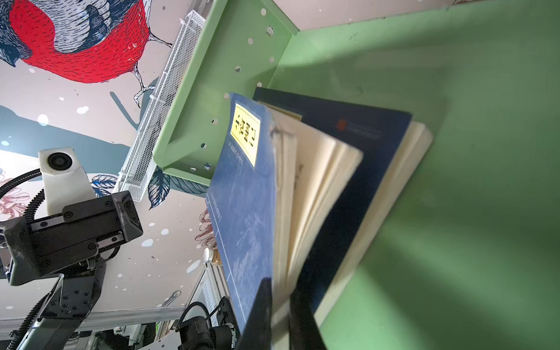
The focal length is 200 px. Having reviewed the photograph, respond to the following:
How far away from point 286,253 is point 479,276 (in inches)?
2.80

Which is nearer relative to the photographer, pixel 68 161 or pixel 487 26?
pixel 487 26

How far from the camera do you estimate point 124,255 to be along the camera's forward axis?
66.5 cm

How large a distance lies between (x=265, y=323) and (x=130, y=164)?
23.76 inches

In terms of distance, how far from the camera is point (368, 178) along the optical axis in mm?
87

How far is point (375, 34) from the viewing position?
0.138 metres

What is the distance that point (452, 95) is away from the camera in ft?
0.308

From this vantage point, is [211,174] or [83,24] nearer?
[211,174]

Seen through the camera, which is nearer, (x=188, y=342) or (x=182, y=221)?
(x=188, y=342)

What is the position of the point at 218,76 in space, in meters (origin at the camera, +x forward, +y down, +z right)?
(0.212, -0.098, -0.065)

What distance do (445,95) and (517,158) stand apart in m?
0.039

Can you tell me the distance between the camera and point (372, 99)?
0.127 meters

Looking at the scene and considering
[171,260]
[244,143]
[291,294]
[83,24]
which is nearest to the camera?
[291,294]

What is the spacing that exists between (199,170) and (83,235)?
0.175 metres

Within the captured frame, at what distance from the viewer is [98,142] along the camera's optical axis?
52.7 centimetres

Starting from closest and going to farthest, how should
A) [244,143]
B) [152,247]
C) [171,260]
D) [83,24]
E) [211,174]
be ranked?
[244,143] < [211,174] < [83,24] < [152,247] < [171,260]

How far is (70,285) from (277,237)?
408mm

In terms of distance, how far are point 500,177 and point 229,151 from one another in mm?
173

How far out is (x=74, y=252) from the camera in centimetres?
25.0

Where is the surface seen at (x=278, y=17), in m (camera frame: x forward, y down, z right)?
(0.211, -0.157, -0.001)

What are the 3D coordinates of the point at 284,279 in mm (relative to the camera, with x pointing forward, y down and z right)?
(80, 39, 2)

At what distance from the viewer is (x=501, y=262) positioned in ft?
0.230

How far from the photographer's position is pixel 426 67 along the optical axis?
10.6cm
